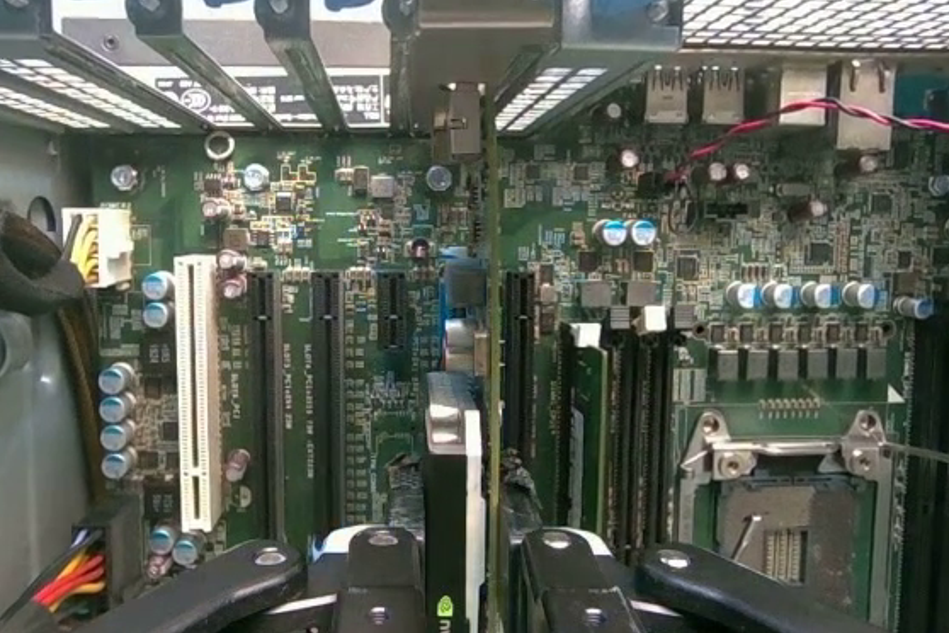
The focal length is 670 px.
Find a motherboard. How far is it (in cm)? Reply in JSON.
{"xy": [706, 324], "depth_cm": 22.4}
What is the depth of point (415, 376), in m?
0.22
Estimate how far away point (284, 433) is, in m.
0.22
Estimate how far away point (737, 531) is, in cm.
22.9
